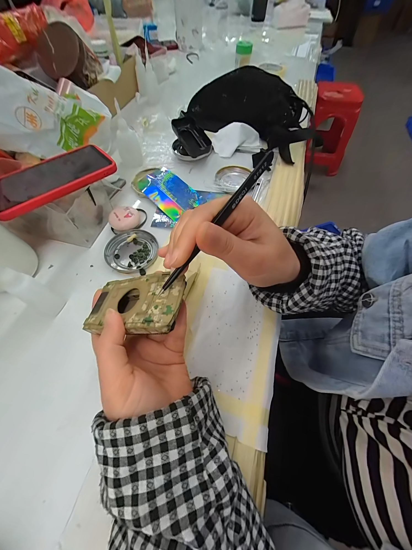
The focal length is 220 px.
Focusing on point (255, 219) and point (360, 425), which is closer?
point (255, 219)

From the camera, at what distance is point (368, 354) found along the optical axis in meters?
0.217

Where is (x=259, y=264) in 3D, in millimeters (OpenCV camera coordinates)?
(41, -8, 166)

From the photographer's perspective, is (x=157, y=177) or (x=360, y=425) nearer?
(x=360, y=425)

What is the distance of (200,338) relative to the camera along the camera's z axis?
0.880 ft

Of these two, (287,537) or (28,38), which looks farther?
(28,38)

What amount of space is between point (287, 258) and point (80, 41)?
614 millimetres

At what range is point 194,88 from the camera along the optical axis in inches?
33.33

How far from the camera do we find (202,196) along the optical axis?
0.400 metres

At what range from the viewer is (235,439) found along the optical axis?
0.700ft

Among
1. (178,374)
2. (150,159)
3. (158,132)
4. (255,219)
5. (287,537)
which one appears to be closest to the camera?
(255,219)

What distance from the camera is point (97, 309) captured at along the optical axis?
0.642ft

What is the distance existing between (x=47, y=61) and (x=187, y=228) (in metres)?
0.592

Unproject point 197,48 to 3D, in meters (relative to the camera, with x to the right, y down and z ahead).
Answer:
(-0.036, -0.905, 0.861)

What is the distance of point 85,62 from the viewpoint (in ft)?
1.551

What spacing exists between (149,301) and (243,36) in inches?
71.98

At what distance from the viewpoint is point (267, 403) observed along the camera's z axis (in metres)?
0.236

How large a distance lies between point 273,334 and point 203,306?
0.313 feet

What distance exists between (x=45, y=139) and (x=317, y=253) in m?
0.443

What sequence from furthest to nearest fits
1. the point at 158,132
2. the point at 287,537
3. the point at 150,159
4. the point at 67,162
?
the point at 158,132 → the point at 150,159 → the point at 67,162 → the point at 287,537

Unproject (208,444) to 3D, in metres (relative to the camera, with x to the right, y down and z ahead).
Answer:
(0.002, 0.111, 0.141)

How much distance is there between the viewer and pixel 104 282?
308mm

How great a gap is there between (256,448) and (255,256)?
19.3 cm
